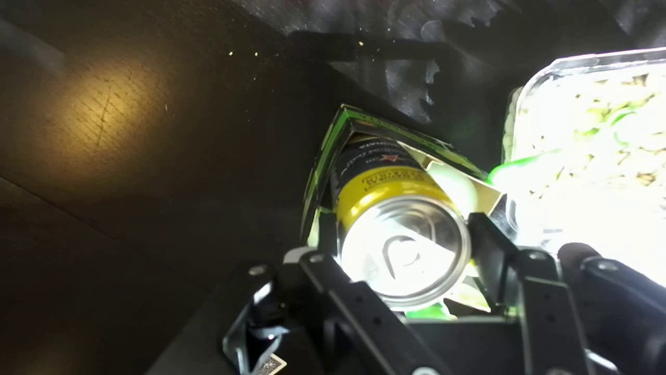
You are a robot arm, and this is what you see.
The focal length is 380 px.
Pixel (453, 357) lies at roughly 0.08m from the camera.
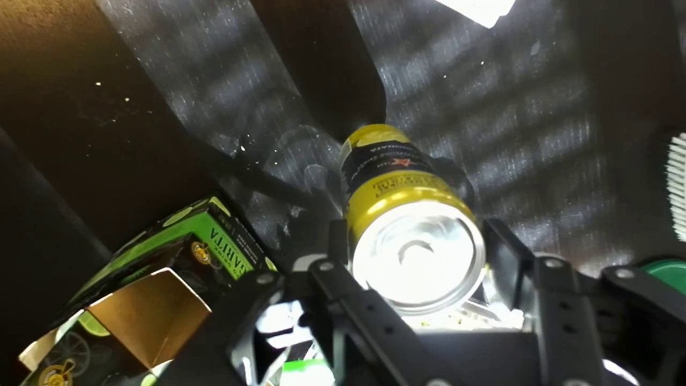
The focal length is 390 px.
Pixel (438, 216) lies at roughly 0.16m from the camera.
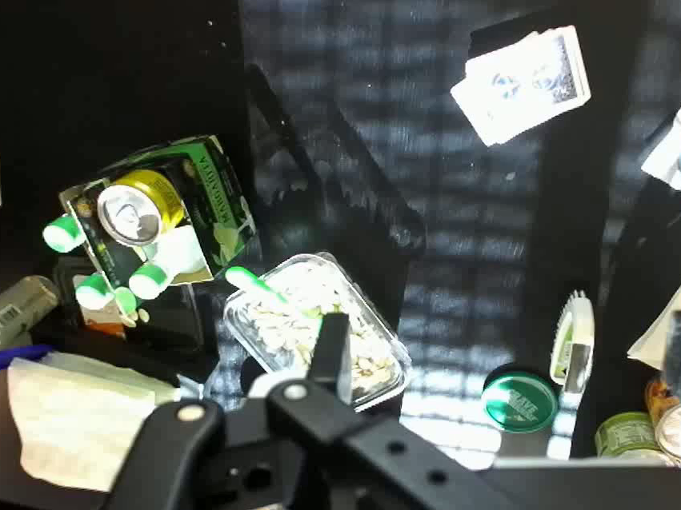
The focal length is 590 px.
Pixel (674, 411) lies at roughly 0.56m from the camera.
